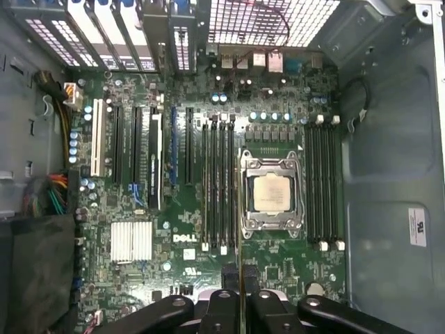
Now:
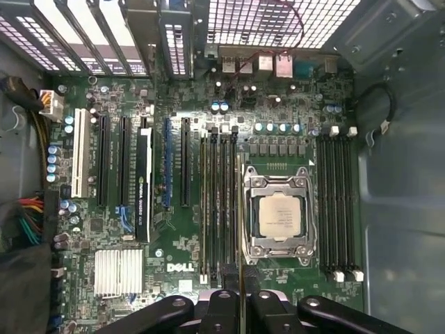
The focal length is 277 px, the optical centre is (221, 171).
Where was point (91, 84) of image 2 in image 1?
[106, 78]
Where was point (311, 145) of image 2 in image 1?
[300, 132]
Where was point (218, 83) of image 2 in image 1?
[218, 78]
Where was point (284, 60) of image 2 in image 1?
[275, 57]
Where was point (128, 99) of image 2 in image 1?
[139, 91]
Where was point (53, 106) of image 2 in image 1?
[75, 97]
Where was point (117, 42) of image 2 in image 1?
[132, 42]
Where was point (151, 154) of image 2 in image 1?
[162, 135]
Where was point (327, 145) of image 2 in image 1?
[314, 132]
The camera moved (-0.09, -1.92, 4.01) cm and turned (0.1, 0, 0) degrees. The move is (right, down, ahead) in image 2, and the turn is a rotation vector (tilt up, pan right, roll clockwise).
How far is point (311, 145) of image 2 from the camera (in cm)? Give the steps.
In image 1: (300, 132)
Lens distortion: small
Corrected for the turn = (300, 132) rotated by (-0.1, 0, 0) degrees = (300, 132)
Disparity in y = 132 − 145 = -13 px
Pixels from centre = 132 − 171 = -39 px
Depth = (focal length × move down − pixels from centre × move ahead) ÷ disparity = (277 × (-1.92) − (-39) × 4.01) ÷ (-13) = (-531.84 − (-156.39)) ÷ (-13) = -375.45 ÷ (-13) = 28.9 cm
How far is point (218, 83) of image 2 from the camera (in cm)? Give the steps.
In image 1: (218, 78)
Lens distortion: small
Corrected for the turn = (218, 78) rotated by (-0.1, 0, 0) degrees = (218, 79)
Disparity in y = 79 − 83 = -4 px, too small to triangulate
Depth ≈ 28.0 cm
